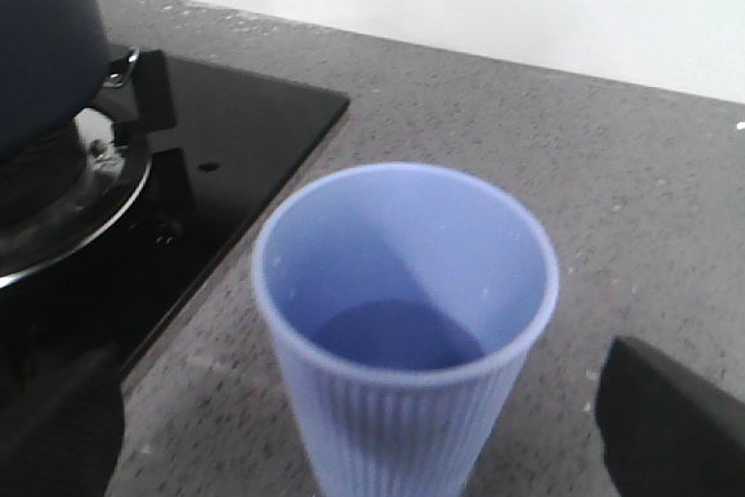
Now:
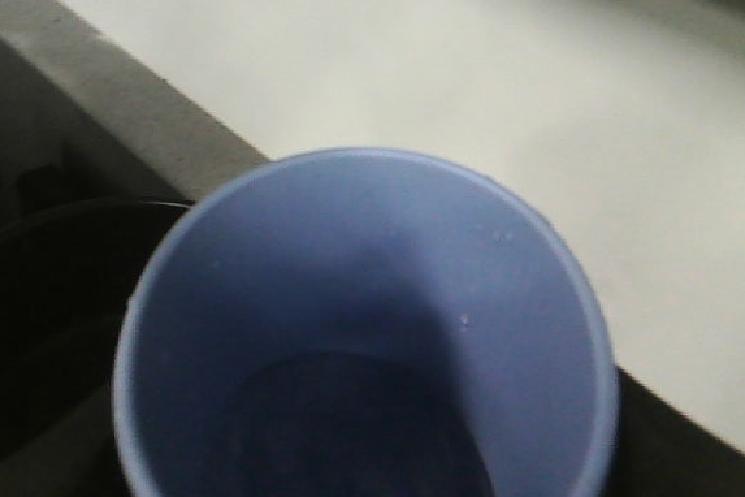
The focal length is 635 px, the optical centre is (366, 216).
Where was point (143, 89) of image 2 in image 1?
out of view
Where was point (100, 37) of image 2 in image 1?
out of view
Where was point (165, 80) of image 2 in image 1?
out of view
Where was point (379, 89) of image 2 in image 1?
out of view
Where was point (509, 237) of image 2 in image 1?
moved
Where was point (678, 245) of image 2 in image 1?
out of view
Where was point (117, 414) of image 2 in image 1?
on the gripper
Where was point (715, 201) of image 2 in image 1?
out of view
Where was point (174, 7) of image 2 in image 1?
out of view
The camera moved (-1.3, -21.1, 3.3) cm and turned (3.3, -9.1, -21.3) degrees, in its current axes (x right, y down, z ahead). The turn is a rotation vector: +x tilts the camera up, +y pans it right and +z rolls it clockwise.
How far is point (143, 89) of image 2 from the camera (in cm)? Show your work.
In image 1: out of view, so can't triangulate
Depth ≈ 64.7 cm
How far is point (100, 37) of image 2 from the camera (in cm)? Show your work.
In image 1: out of view, so can't triangulate
Depth ≈ 70.5 cm
